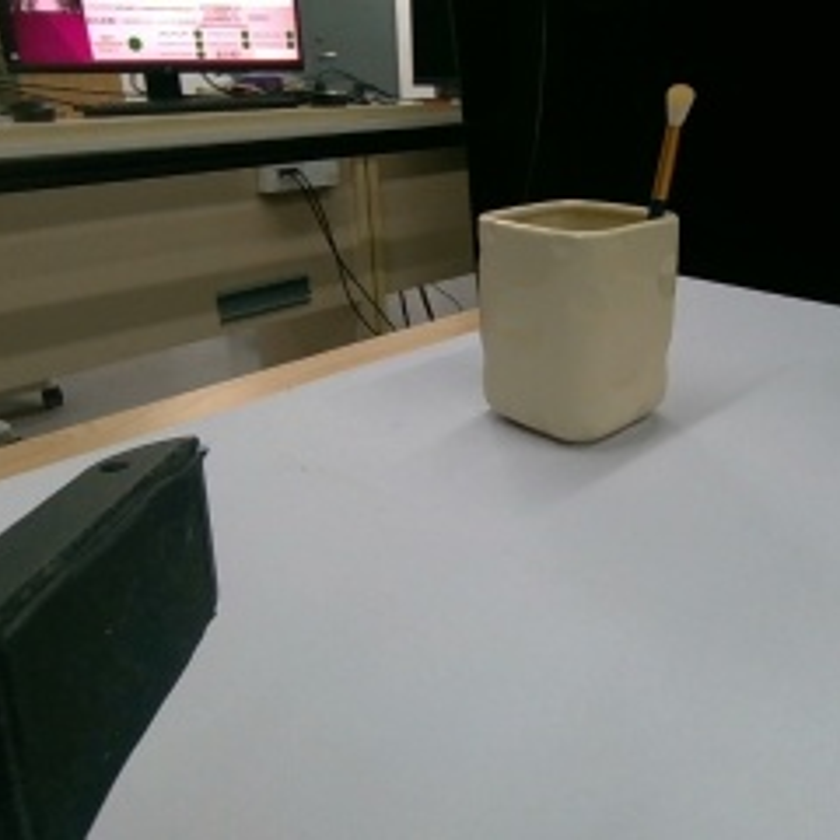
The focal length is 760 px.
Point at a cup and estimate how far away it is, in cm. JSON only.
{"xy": [579, 257], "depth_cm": 34.0}
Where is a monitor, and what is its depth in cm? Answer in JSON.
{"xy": [159, 40], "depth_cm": 157.4}
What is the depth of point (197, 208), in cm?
140.9
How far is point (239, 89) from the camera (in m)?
1.828
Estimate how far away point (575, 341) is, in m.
0.357
